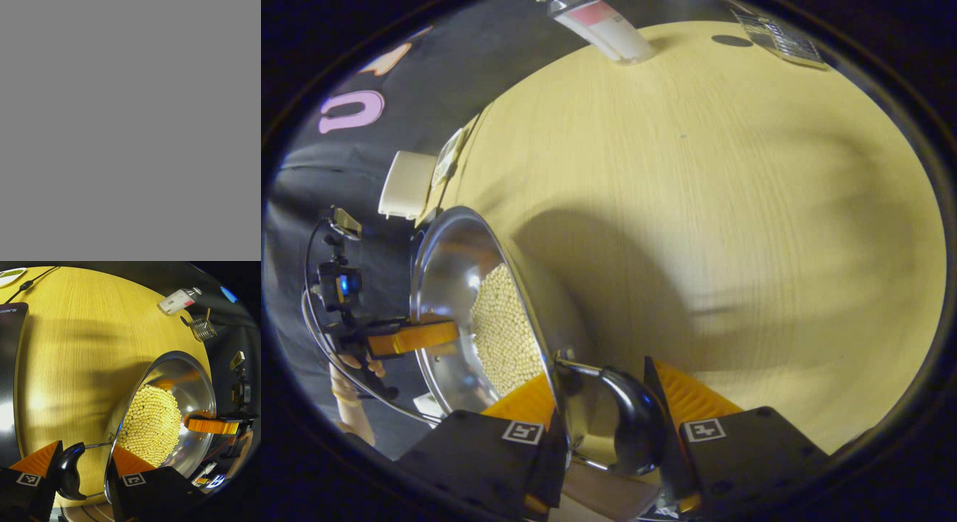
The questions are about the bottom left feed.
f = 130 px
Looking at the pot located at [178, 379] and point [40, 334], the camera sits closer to point [40, 334].
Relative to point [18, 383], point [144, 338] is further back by 13.5 centimetres.
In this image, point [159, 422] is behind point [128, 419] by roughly 2.9 centimetres.
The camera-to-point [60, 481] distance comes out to 7.0 centimetres.
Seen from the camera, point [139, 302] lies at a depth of 27.7 centimetres.
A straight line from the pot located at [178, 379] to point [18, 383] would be 25.5 centimetres long.
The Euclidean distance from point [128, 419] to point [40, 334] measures 20.0 centimetres.
